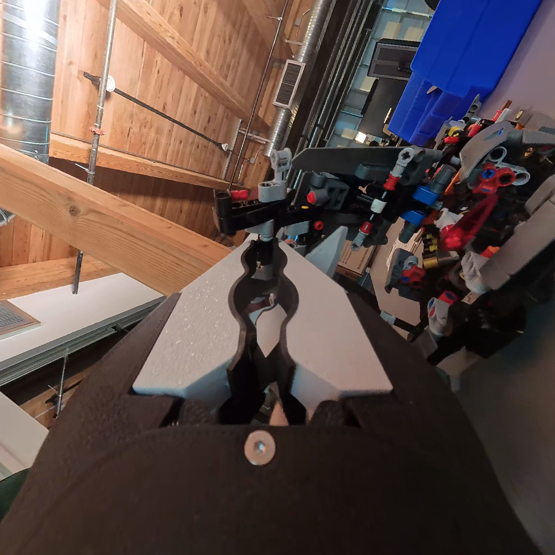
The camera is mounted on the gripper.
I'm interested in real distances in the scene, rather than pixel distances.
Quick check: how far is the point at x=459, y=77 from the point at x=14, y=252? 324.8 cm
is the point at x=127, y=177 closer than 180 cm to the camera no
The point at x=31, y=432 and the point at x=459, y=77: which of them is farther from the lens? the point at x=31, y=432
Depth to the point at x=435, y=497, please. 4.7 cm
Who's farther from the camera here, the point at x=48, y=546 or the point at x=14, y=252? the point at x=14, y=252
